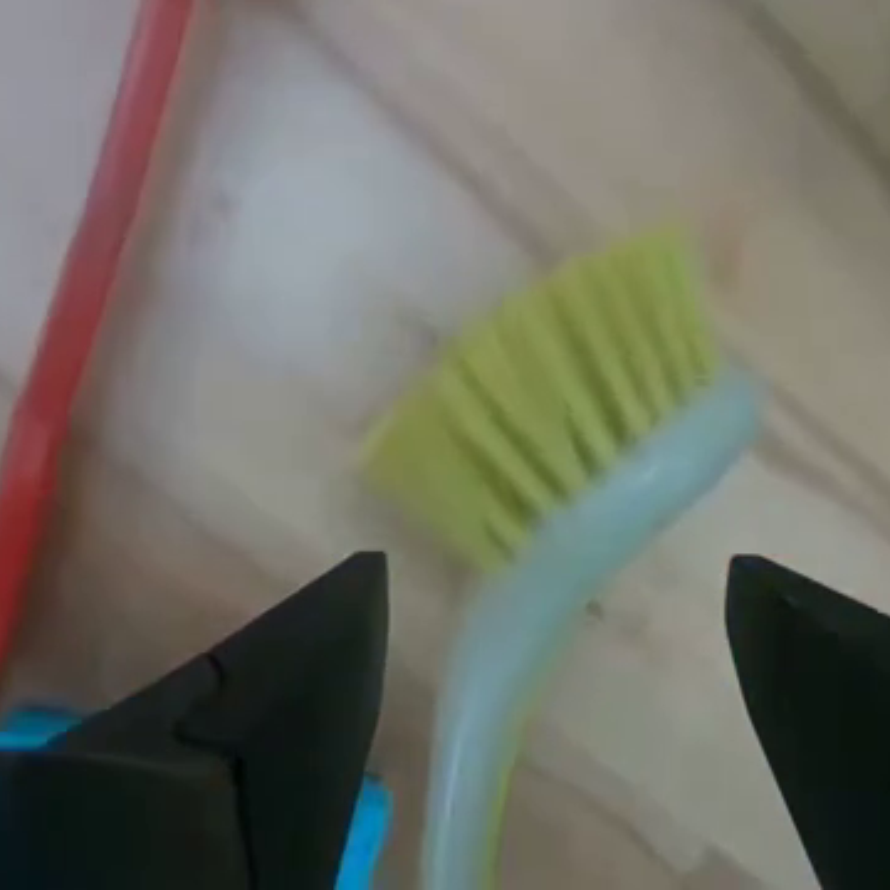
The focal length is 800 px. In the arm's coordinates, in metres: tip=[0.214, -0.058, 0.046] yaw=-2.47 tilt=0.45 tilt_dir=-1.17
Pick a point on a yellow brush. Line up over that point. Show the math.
Yellow brush: at (577, 419)
Going straight down, the gripper lands at: (512, 561)
Offset right in the picture ≈ 0.011 m
Offset up in the picture ≈ 0.027 m
Picture right, in the arm's axes = (cos(yaw), sin(yaw)) = (cos(-2.47), sin(-2.47)) = (-0.783, -0.622)
Picture up, in the arm's axes = (-sin(yaw), cos(yaw)) = (0.622, -0.783)
Move = offset right * picture right + offset up * picture up = 0.011 * (-0.783, -0.622) + 0.027 * (0.622, -0.783) = (0.008, -0.028) m
New position = tip + move = (0.214, -0.058) + (0.008, -0.028) = (0.222, -0.086) m
Length of the move = sqrt(0.008^2 + (-0.028)^2) = 0.029 m
Already lined up (within 0.02 m)? 0.029 >= 0.02, so no
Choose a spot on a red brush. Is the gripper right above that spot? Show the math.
Red brush: at (40, 421)
Going straight down, the gripper lands at: (512, 561)
Offset right in the picture ≈ -0.080 m
Offset up in the picture ≈ 0.024 m
Picture right, in the arm's axes = (cos(yaw), sin(yaw)) = (cos(-2.47), sin(-2.47)) = (-0.783, -0.622)
Picture up, in the arm's axes = (-sin(yaw), cos(yaw)) = (0.622, -0.783)
Move = offset right * picture right + offset up * picture up = -0.080 * (-0.783, -0.622) + 0.024 * (0.622, -0.783) = (0.078, 0.031) m
New position = tip + move = (0.214, -0.058) + (0.078, 0.031) = (0.292, -0.027) m
Length of the move = sqrt(0.078^2 + 0.031^2) = 0.084 m
Lined up (within 0.02 m)? 0.084 >= 0.02, so no
